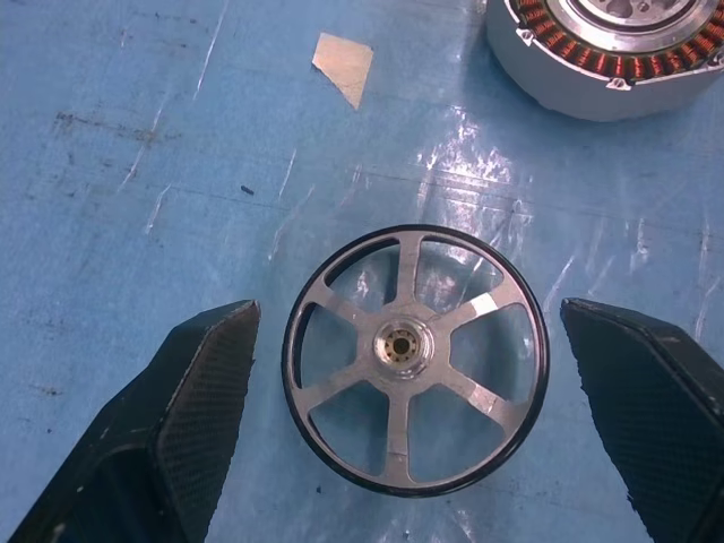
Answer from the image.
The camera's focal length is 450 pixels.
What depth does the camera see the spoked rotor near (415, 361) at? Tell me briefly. Around 0.132 metres.
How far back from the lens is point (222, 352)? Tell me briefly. About 0.082 metres.
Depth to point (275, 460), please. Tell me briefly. Somewhere near 0.150 metres.
